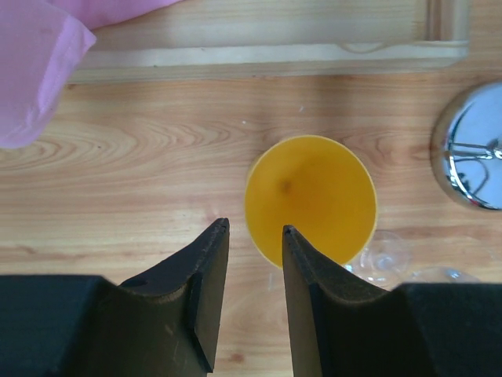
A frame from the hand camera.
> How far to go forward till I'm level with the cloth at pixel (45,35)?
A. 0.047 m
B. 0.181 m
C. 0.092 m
C
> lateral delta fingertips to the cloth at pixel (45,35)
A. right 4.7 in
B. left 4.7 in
B
